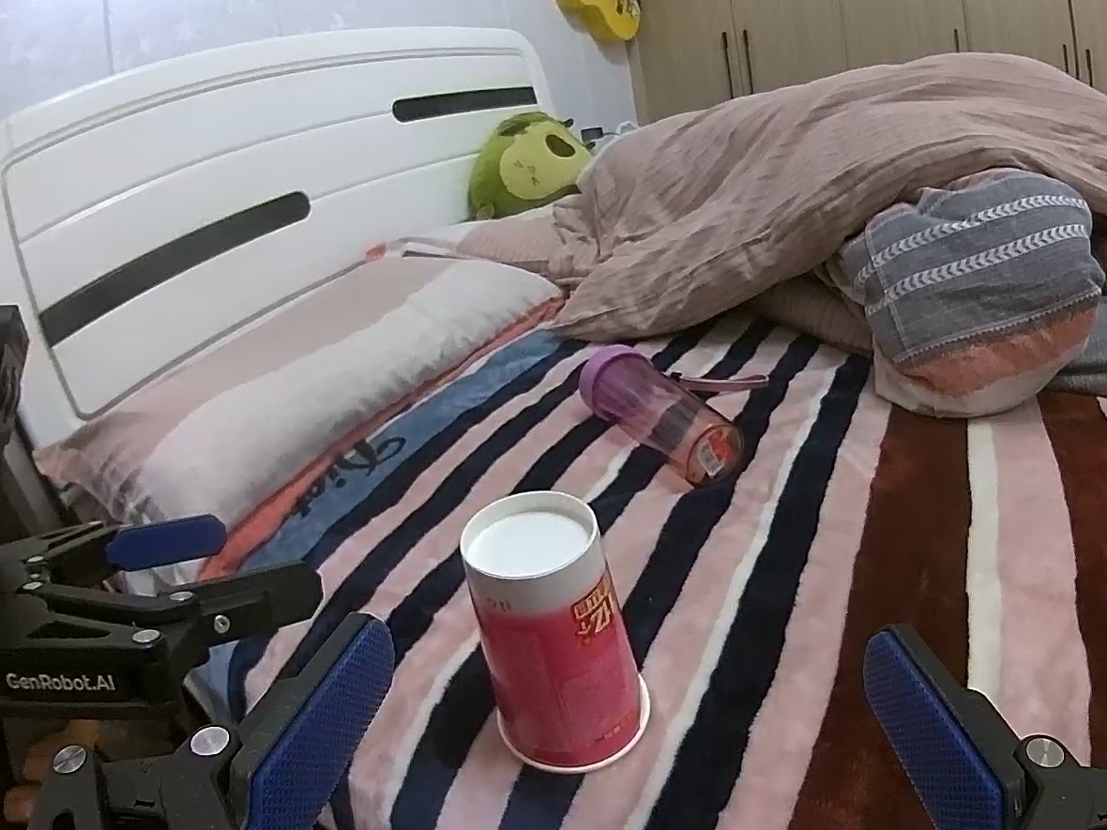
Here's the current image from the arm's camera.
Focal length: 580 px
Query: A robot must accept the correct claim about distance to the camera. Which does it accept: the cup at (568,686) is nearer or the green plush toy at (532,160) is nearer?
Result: The cup is nearer.
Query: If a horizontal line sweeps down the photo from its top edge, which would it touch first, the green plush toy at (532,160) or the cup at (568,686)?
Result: The green plush toy.
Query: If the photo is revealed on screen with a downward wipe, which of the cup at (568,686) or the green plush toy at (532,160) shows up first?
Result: The green plush toy.
